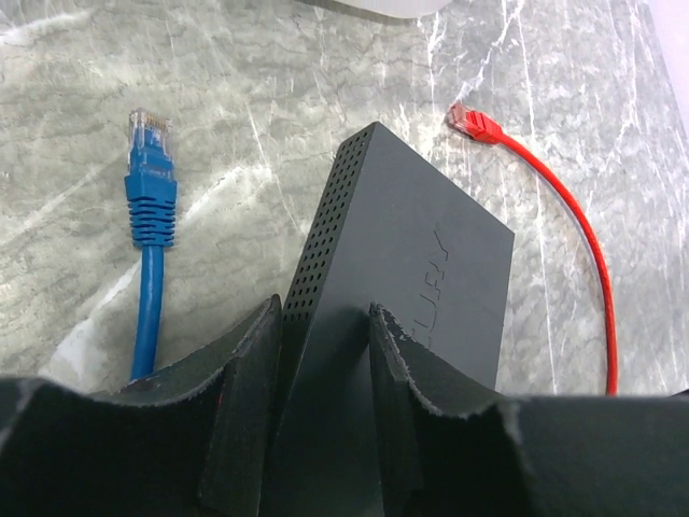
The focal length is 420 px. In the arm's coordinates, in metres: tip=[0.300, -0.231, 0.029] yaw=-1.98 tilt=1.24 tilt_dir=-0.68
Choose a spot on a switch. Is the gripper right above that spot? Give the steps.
Switch: pixel (409, 248)
Spot straight below the gripper: (326, 311)
Error right in the picture ≈ 0.035 m
Error up in the picture ≈ 0.028 m
Picture right, in the arm's axes = (cos(yaw), sin(yaw)) = (cos(-1.98), sin(-1.98)) = (-0.398, -0.917)
Picture up, in the arm's axes = (-sin(yaw), cos(yaw)) = (0.917, -0.398)
Move = error right × picture right + error up × picture up = 0.035 × (-0.398, -0.917) + 0.028 × (0.917, -0.398) = (0.012, -0.043) m
Goal = tip + move = (0.300, -0.231) + (0.012, -0.043) = (0.312, -0.274) m
Distance to move = √(0.012² + (-0.043)²) = 0.045 m
Lined up (within 0.02 m)? 0.045 ≥ 0.02, so no
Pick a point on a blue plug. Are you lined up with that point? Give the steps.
Blue plug: pixel (151, 173)
Spot straight below the gripper: (326, 311)
Error right in the picture ≈ -0.062 m
Error up in the picture ≈ 0.037 m
Picture right, in the arm's axes = (cos(yaw), sin(yaw)) = (cos(-1.98), sin(-1.98)) = (-0.398, -0.917)
Picture up, in the arm's axes = (-sin(yaw), cos(yaw)) = (0.917, -0.398)
Move = error right × picture right + error up × picture up = -0.062 × (-0.398, -0.917) + 0.037 × (0.917, -0.398) = (0.059, 0.042) m
Goal = tip + move = (0.300, -0.231) + (0.059, 0.042) = (0.359, -0.189) m
Distance to move = √(0.059² + 0.042²) = 0.072 m
Lined up (within 0.02 m)? 0.072 ≥ 0.02, so no
